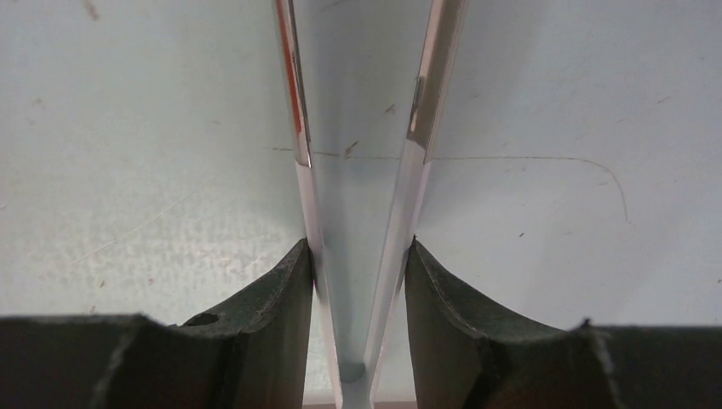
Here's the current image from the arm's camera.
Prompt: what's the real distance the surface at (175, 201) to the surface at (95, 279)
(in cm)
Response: approximately 5.1 cm

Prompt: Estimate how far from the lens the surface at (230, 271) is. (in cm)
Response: approximately 15.5 cm

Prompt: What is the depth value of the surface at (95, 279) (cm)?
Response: approximately 14.7 cm

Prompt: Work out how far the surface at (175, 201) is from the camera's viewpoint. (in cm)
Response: approximately 13.6 cm

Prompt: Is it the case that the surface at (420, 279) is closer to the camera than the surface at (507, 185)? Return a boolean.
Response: true

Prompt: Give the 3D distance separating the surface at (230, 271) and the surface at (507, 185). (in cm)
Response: approximately 12.3 cm

